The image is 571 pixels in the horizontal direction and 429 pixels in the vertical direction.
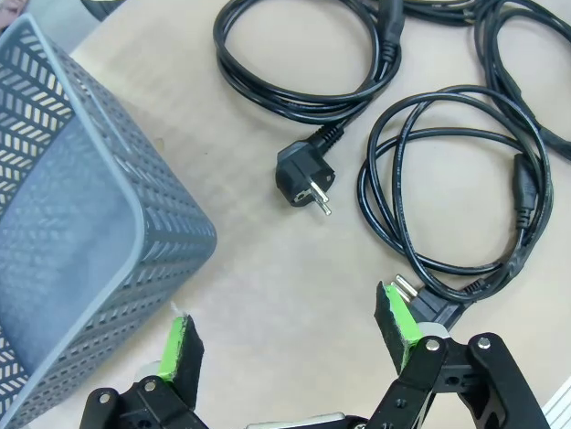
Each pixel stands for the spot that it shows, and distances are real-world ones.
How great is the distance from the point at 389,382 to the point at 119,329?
0.201m

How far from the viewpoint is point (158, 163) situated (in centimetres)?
23.0

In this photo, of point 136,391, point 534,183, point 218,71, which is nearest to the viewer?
point 136,391

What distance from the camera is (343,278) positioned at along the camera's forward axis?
23.6 cm

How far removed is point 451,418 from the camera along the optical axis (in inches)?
8.46

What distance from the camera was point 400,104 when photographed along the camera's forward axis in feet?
0.742

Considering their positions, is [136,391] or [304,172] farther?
[304,172]

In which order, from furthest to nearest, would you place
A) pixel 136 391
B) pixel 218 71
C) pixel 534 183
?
1. pixel 218 71
2. pixel 534 183
3. pixel 136 391

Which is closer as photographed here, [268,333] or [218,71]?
[268,333]

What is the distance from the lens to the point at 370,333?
0.755 feet

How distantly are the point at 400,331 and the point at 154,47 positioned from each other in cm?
30.9

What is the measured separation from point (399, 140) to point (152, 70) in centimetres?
22.5

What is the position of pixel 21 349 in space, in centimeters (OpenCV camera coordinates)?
(-29.7, 15.0, 26.4)

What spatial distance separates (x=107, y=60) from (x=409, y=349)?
0.351m

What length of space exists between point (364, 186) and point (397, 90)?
86 millimetres

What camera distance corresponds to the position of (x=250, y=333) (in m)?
0.240

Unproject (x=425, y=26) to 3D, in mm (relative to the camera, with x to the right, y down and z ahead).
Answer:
(124, -167, 244)

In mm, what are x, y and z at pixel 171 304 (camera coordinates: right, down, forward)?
(-91, 71, 248)

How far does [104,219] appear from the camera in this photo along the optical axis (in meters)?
0.261

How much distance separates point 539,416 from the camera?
0.055m

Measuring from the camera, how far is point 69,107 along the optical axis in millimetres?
267

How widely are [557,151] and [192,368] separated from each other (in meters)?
0.310

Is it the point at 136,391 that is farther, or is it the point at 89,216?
the point at 89,216
